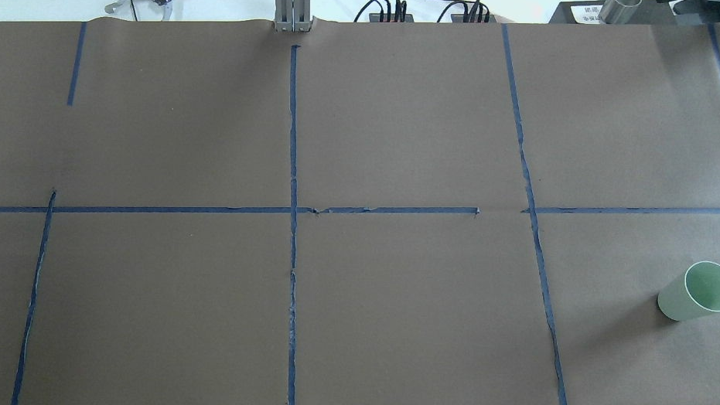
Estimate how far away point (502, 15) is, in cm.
116.3
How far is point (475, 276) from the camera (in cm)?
85.9
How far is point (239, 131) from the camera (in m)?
0.949
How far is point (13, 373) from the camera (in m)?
0.798
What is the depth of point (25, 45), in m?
1.019
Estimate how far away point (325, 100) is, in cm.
98.0
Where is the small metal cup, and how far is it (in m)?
(615, 10), 1.073 m
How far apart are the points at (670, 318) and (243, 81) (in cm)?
81.5
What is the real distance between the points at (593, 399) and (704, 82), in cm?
65.3
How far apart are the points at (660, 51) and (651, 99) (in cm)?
12.2
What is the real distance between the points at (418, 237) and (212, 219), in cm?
34.3
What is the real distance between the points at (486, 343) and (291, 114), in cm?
51.9
